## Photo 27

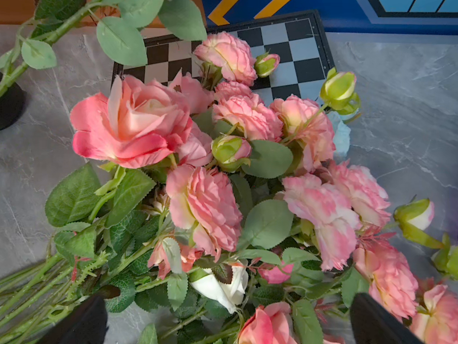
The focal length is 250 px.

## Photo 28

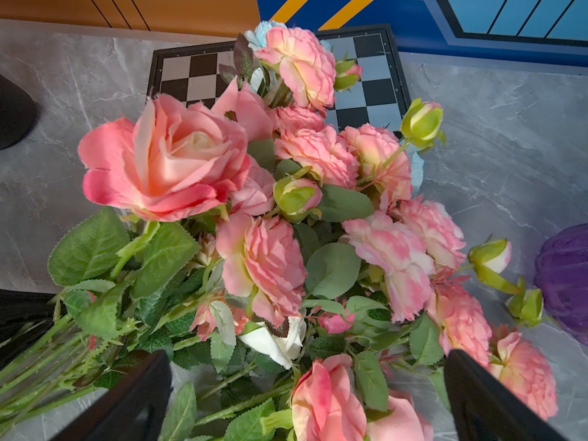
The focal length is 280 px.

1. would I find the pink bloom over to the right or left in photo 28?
Right.
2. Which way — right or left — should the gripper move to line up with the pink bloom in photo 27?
Right.
